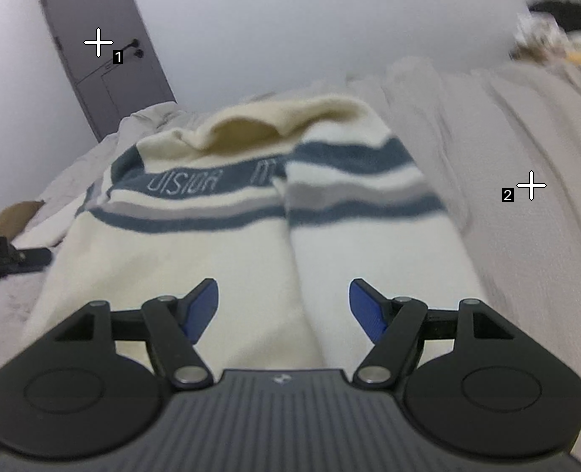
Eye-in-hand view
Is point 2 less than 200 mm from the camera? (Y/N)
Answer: N
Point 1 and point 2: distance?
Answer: roughly 2067 mm
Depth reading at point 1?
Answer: roughly 1344 mm
